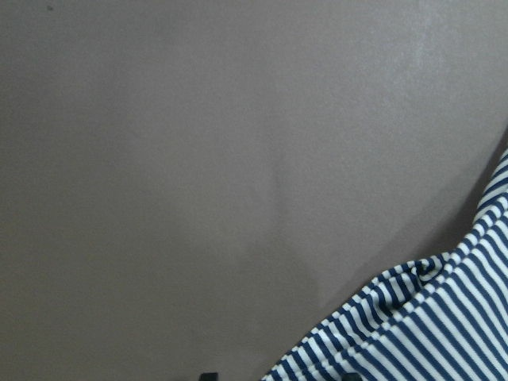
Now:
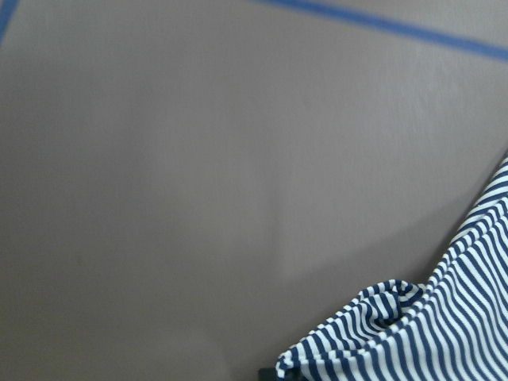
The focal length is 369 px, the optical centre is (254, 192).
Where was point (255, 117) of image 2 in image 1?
out of view
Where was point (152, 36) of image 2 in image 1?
out of view
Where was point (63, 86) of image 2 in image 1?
out of view
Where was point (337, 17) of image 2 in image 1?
out of view
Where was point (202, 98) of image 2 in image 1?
out of view
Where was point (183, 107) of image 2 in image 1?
out of view
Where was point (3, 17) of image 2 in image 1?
out of view
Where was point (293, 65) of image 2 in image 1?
out of view
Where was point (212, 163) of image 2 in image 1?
out of view
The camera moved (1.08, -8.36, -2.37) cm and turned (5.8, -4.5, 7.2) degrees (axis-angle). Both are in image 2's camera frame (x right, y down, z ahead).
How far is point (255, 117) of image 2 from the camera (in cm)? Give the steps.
Same point in image 1: out of view, so can't triangulate
Estimated depth ≈ 23.2 cm
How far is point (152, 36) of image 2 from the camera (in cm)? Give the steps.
Same point in image 1: out of view, so can't triangulate
Estimated depth ≈ 23.9 cm
